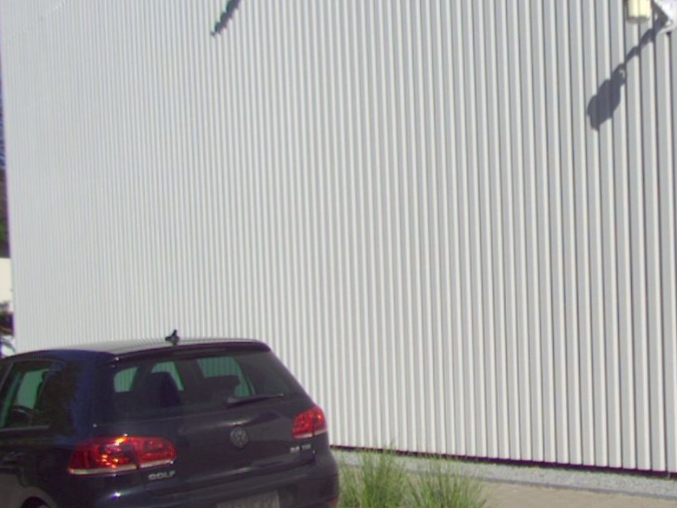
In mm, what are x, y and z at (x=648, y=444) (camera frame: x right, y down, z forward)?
(2636, 1559, 6984)

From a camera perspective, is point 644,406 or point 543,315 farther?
point 543,315

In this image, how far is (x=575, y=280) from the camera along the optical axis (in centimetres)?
770

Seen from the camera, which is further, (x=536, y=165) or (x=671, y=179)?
(x=536, y=165)

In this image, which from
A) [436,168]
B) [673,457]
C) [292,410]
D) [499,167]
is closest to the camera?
[292,410]

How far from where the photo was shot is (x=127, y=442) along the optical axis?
15.2 feet

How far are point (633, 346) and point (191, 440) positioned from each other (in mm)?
4105

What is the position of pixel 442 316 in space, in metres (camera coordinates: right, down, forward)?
(1.08, 0.62, 9.03)

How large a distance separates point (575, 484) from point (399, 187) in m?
3.87

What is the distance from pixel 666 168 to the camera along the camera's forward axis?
7.02 meters

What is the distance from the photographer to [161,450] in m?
4.75

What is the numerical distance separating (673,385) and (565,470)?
4.85 feet

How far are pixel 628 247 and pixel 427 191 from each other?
263 cm

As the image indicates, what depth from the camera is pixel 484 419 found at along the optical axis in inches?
334

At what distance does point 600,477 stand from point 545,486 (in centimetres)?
52

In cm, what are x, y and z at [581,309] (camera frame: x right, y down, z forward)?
(220, 47, 766)

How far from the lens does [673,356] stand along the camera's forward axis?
688 cm

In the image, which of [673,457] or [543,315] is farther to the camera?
[543,315]

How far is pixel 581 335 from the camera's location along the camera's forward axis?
7.62 meters

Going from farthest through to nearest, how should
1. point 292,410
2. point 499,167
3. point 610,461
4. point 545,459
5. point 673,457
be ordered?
point 499,167 > point 545,459 > point 610,461 > point 673,457 > point 292,410

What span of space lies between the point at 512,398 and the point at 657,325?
1770 millimetres

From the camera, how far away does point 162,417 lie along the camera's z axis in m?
4.79

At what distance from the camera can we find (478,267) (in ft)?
28.4
